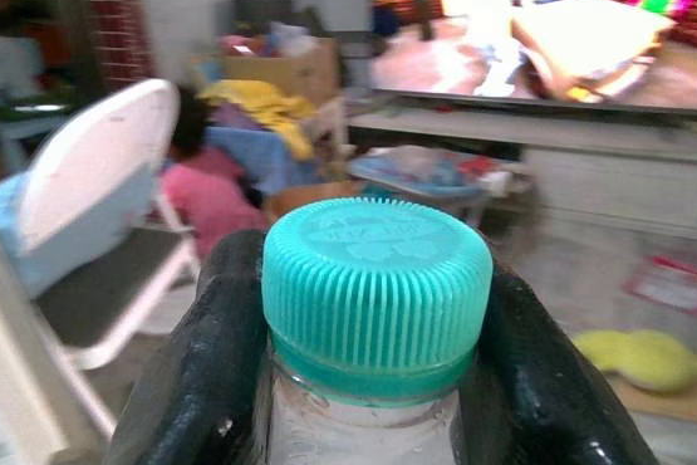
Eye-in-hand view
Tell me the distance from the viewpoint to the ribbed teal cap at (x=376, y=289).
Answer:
2.4 inches
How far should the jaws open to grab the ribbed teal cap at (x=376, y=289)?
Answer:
1.2 inches
